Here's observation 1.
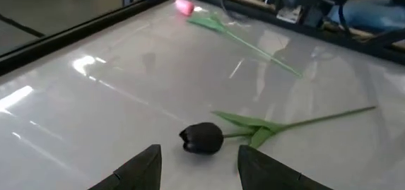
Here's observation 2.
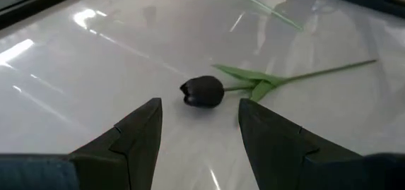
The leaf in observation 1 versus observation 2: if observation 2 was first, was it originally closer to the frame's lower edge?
no

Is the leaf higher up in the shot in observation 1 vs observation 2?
no

